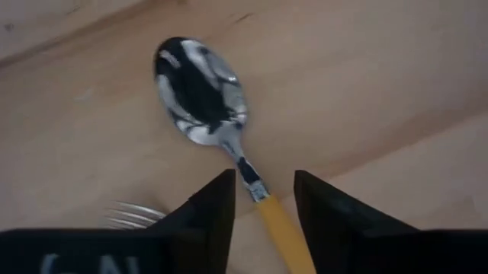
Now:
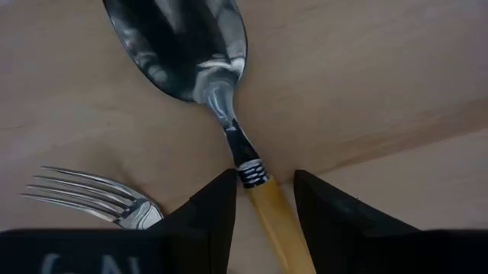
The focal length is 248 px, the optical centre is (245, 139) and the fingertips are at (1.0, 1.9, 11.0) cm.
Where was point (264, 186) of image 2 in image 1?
[267, 200]
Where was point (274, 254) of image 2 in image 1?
[281, 258]
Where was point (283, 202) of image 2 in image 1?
[283, 213]
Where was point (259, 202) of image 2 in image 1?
[264, 214]
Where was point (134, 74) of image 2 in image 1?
[170, 132]
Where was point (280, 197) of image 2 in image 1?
[281, 208]
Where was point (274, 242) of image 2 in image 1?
[278, 247]
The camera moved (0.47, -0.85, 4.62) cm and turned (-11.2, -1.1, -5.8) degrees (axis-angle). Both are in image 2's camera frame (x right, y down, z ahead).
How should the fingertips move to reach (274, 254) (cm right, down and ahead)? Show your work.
Match in image 1: (281, 258)
Lens distortion: small
Without the rotation = (281, 258) rotated by (11.2, 1.1, 5.8) degrees = (274, 206)
Parallax in y = 206 - 254 = -48 px
Pixels from centre = 206 - 139 = 67 px
Depth = (focal length · move down - pixels from centre · move ahead) / parallax = (248 · (-0.85) - 67 · 4.62) / (-48) = (-210.8 - 309.54) / (-48) = -520.34 / (-48) = 10.8 cm
Right of the camera = (x - centre x) · depth / focal length = (274 - 245) · 10.8 / 248 = 1.3 cm
Down from the camera = (y - centre y) · depth / focal length = (254 - 139) · 10.8 / 248 = 5.0 cm
From the fingertips = (right, down, depth) - fingertips = (1.3, 5.0, 10.8) - (1.0, 1.9, 11.0) = (0.3, 3.1, -0.2) cm
Is that point where the fingertips would close? no
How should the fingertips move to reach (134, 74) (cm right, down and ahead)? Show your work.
Match in image 1: (170, 132)
Lens distortion: small
Without the rotation = (170, 132) rotated by (11.2, 1.1, 5.8) degrees = (177, 75)
Parallax in x = 177 - 134 = 43 px
Pixels from centre = 177 - 245 = -68 px
Depth = (focal length · move right - pixels from centre · move ahead) / parallax = (248 · 0.47 - (-68) · 4.62) / 43 = (116.56 - (-314.16)) / 43 = 430.72 / 43 = 10.0 cm
Right of the camera = (x - centre x) · depth / focal length = (134 - 245) · 10.0 / 248 = -4.5 cm
Down from the camera = (y - centre y) · depth / focal length = (74 - 139) · 10.0 / 248 = -2.6 cm
From the fingertips = (right, down, depth) - fingertips = (-4.5, -2.6, 10.0) - (1.0, 1.9, 11.0) = (-5.5, -4.5, -1.0) cm
Is that point where the fingertips would close? no
